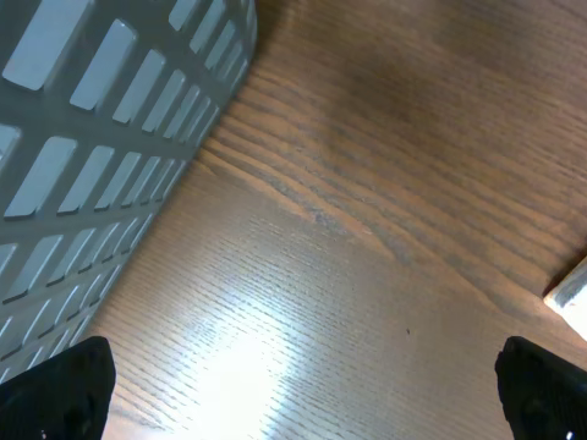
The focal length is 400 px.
- I need the actual distance from point (12, 413) to point (333, 363), not the on-screen one. In centimeters, please. Just the number.
= 23.0
- camera to point (12, 413) distance pls
In centimeters, please. Just the number.
= 6.8
- What's the length of the vector from point (571, 193) to point (121, 258)? In centimeters, please. Just the number.
= 30.0
- Work out how far point (185, 190) is from the camera's viewpoint. In centimeters, please. Just the number.
= 28.2
- Compare the depth of point (571, 193) and point (89, 346). Which is farther?
= point (571, 193)
- 13 cm — is point (121, 258) closer than that to the camera? (yes/no)
= No
